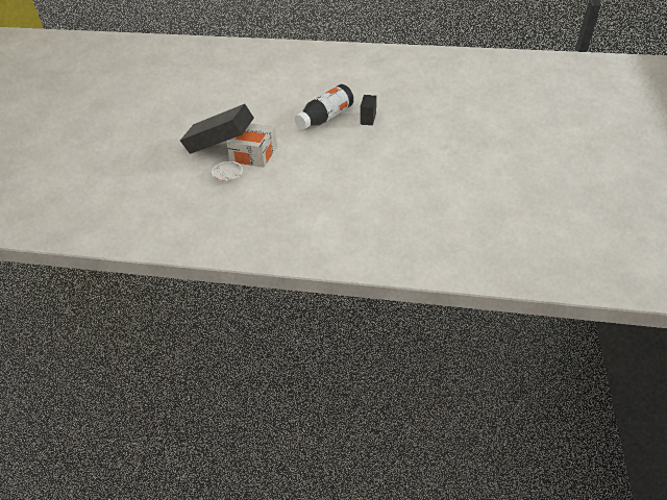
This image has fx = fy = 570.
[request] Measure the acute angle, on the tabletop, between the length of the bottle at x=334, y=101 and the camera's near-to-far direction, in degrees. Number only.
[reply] 43
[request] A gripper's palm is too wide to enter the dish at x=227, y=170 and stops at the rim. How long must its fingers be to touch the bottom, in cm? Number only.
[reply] 0.8
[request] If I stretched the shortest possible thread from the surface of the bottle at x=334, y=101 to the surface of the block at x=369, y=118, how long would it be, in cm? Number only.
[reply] 2.1
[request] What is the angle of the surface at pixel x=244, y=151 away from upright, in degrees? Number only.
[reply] 0
